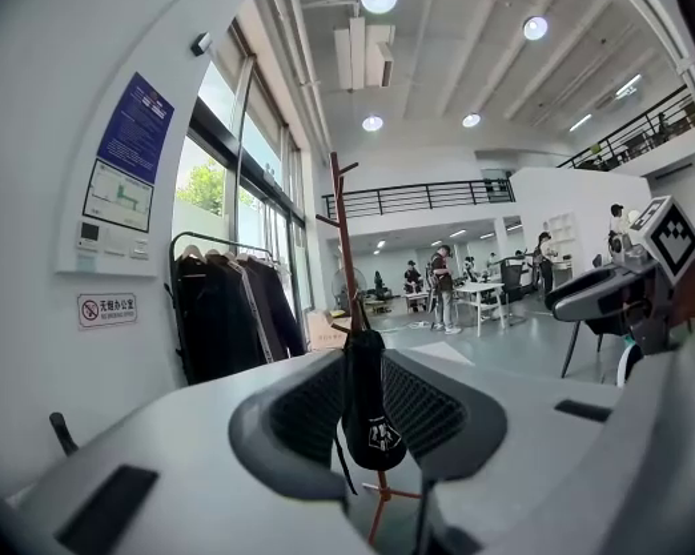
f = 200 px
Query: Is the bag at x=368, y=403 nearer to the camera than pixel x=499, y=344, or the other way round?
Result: The closer one is the bag at x=368, y=403.
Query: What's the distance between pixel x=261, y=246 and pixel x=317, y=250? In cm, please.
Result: Approximately 205.1 centimeters.
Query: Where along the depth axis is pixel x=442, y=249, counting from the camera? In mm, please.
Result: 3215 millimeters, roughly.
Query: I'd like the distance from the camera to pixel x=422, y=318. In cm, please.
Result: About 434.9 centimeters from the camera.
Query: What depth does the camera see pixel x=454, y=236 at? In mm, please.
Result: Close to 5588 millimeters.
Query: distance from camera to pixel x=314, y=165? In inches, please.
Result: 190.3 inches, roughly.
